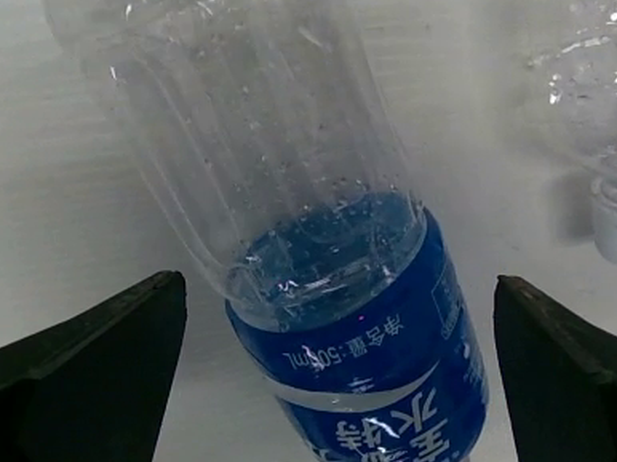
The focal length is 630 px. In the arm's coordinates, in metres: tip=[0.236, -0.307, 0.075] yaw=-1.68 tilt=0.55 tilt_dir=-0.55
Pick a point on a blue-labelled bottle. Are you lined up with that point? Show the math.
Blue-labelled bottle: at (195, 0)
Going straight down, the gripper lands at: (322, 260)
Offset right in the picture ≈ -0.026 m
Offset up in the picture ≈ 0.062 m
Picture right, in the arm's axes = (cos(yaw), sin(yaw)) = (cos(-1.68), sin(-1.68)) = (-0.109, -0.994)
Picture up, in the arm's axes = (-sin(yaw), cos(yaw)) = (0.994, -0.109)
Move = offset right · picture right + offset up · picture up = -0.026 · (-0.109, -0.994) + 0.062 · (0.994, -0.109) = (0.064, 0.019) m
New position = tip + move = (0.236, -0.307) + (0.064, 0.019) = (0.300, -0.288) m
Length of the move = √(0.064² + 0.019²) = 0.067 m
Lined up (within 0.02 m)? 0.067 ≥ 0.02, so no
